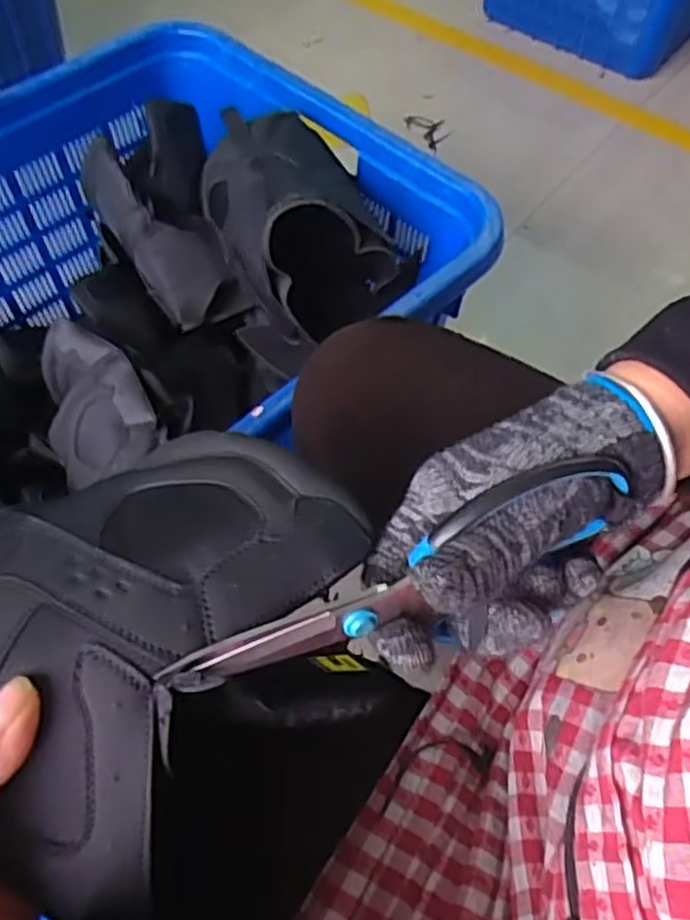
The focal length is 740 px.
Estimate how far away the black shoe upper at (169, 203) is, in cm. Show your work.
Edge pixels: (151, 100), (214, 322)
Real span ≈ 25.4 cm
Span in the image = √((214 - 151)² + (322 - 100)²) = 231 px
Distance = focal length × real span / span in the image = 740 × 25.4 / 231 = 81.4 cm
